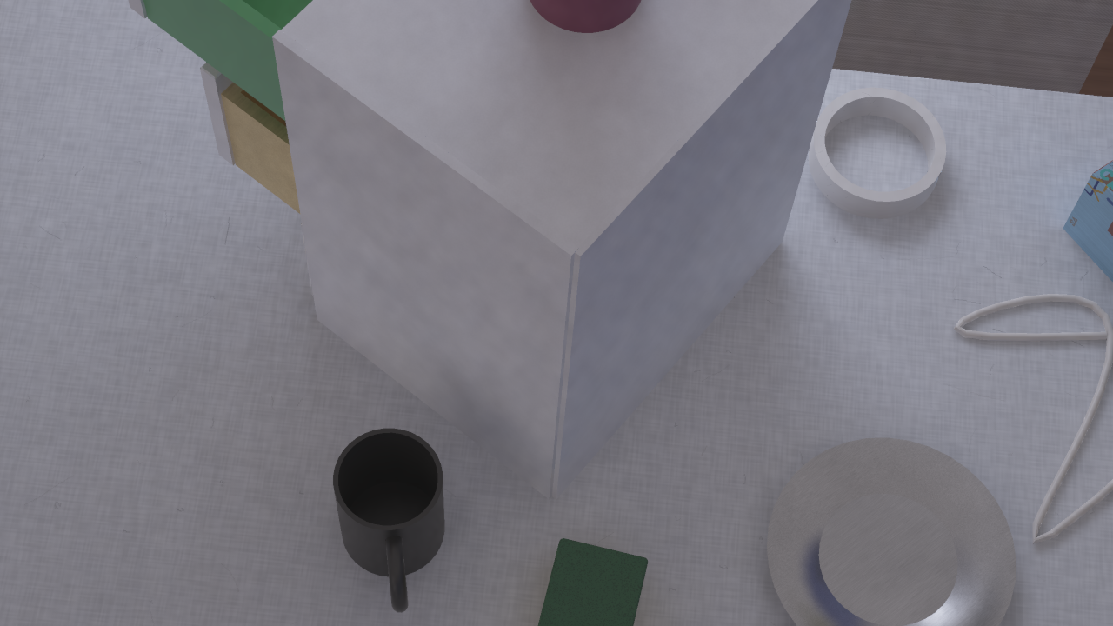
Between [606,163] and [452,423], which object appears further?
[452,423]

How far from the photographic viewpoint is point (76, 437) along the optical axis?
1.286 meters

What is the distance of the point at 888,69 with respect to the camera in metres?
2.007

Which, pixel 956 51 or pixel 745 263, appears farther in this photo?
pixel 956 51

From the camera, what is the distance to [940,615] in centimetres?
124.9

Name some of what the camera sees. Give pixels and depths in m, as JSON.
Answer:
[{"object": "mug", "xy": [390, 495], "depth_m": 1.273}]

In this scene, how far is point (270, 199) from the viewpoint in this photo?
1369 millimetres

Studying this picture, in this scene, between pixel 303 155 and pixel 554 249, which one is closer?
pixel 554 249

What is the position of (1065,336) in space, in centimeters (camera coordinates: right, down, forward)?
(33.9, 1.6, 133.9)

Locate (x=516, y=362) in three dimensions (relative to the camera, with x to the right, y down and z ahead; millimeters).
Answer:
(-23, 28, 1142)

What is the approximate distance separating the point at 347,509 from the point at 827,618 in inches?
11.97

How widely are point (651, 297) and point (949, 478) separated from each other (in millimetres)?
258

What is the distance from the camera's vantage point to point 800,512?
1.269m

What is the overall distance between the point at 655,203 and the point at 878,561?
34.6 cm

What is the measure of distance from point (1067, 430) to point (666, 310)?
0.298 metres

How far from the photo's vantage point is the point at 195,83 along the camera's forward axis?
4.619ft

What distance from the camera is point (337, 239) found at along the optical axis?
119.1 centimetres

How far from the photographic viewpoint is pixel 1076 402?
1.323 metres
